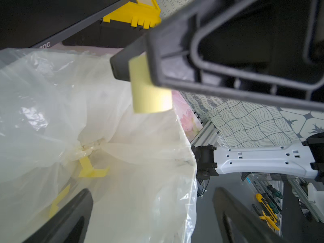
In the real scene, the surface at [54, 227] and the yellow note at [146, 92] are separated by 7.3 cm, point to point.
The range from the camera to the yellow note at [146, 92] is 5.7 cm.
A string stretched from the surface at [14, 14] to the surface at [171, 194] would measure 28.8 cm.
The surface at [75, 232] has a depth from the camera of 7.8 cm.
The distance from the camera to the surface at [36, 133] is 11.9 cm.
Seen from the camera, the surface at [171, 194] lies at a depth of 16.8 cm.
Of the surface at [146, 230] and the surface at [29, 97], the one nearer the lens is the surface at [29, 97].
